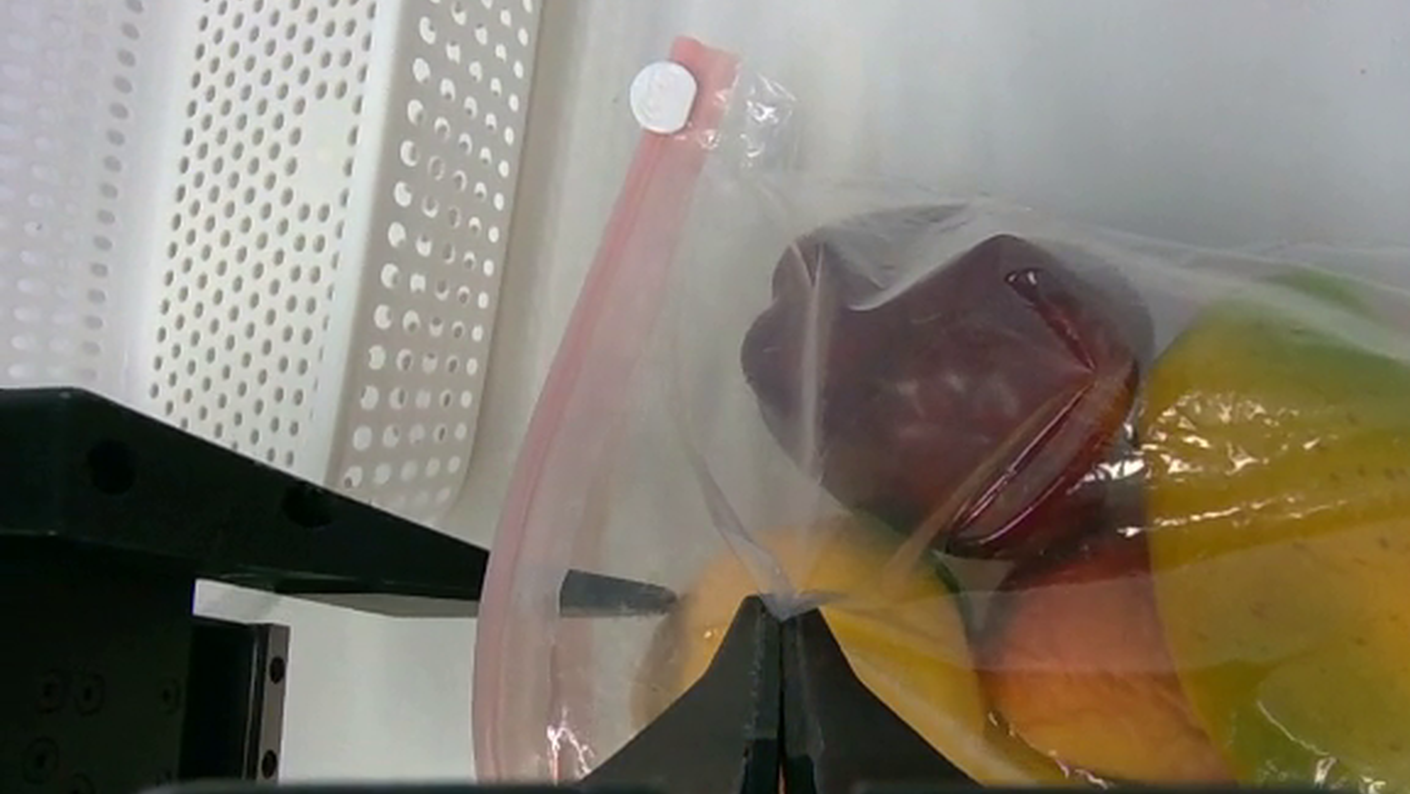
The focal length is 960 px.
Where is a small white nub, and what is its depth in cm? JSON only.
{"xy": [665, 89], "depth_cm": 21.4}
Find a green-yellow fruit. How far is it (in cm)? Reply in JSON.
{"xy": [1359, 528], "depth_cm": 16.0}
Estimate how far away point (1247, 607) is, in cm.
16.7
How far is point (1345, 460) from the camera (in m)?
0.163
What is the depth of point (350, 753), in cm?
35.3
